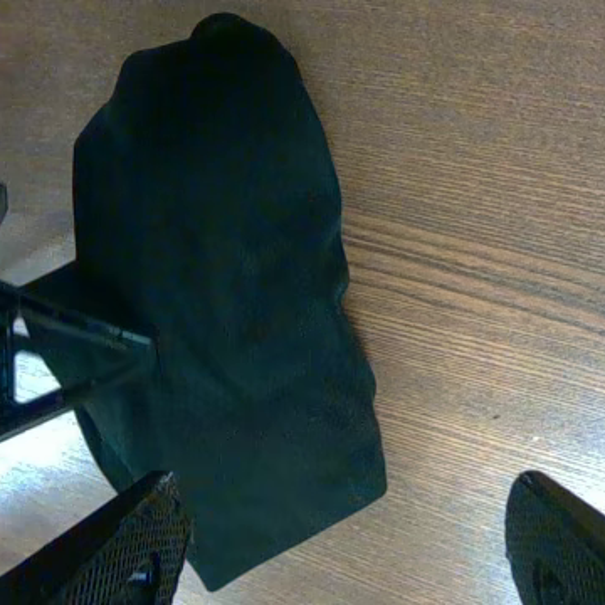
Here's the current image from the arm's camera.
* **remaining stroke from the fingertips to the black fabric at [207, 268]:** 7.1 inches
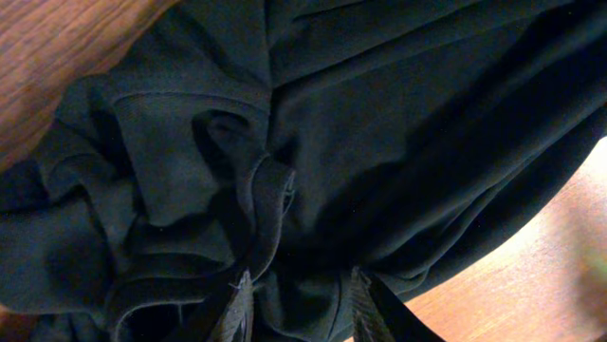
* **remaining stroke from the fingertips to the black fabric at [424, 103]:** 4.3 inches
